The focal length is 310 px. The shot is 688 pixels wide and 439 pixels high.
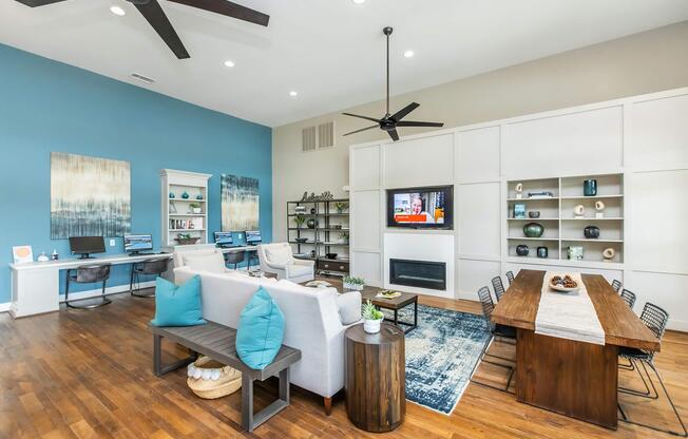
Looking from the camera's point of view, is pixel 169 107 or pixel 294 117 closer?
pixel 169 107

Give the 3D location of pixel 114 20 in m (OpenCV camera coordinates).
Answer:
(-2.95, -2.56, 4.01)

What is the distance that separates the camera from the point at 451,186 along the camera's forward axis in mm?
5395

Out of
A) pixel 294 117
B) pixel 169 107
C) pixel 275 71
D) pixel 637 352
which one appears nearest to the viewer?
pixel 637 352

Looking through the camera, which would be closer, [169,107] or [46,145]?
[46,145]

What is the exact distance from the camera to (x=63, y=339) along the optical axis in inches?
144

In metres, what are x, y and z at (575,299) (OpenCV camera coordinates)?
(2.06, 0.71, 2.78)

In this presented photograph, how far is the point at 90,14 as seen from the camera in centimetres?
388

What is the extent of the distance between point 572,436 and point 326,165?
21.7 ft

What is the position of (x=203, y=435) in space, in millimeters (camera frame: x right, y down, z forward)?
(-924, 1416, 2047)

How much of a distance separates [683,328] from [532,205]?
2.27 meters

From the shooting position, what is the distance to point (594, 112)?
429 centimetres

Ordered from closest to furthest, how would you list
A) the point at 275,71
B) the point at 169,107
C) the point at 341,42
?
1. the point at 341,42
2. the point at 275,71
3. the point at 169,107

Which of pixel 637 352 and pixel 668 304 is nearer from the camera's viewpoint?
pixel 637 352

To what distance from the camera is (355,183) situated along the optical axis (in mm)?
6496

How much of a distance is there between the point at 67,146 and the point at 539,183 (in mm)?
7757

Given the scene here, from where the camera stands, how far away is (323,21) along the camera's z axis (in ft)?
13.2

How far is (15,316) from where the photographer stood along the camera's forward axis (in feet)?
14.4

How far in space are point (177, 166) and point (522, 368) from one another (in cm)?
699

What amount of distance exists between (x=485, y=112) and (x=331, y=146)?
3492 mm

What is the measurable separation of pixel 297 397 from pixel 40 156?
18.5 feet

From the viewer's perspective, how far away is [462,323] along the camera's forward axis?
4117mm

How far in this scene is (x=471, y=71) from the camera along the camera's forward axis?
18.0 ft
